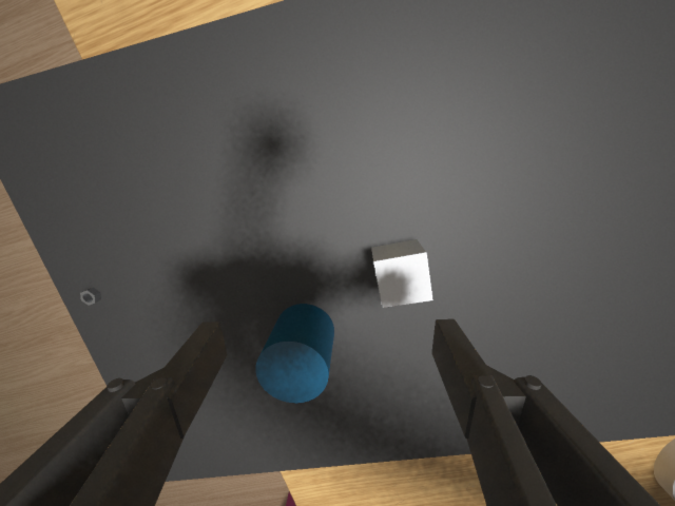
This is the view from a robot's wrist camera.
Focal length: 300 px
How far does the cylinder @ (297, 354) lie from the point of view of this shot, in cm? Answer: approximately 20.7 cm
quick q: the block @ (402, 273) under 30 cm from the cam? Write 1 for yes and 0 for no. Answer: 1
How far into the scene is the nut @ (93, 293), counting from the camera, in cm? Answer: approximately 26.3 cm
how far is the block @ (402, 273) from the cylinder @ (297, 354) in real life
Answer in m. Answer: approximately 0.091 m
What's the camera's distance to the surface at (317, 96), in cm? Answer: approximately 20.9 cm
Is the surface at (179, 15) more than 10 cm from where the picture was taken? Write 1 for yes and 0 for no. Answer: 1
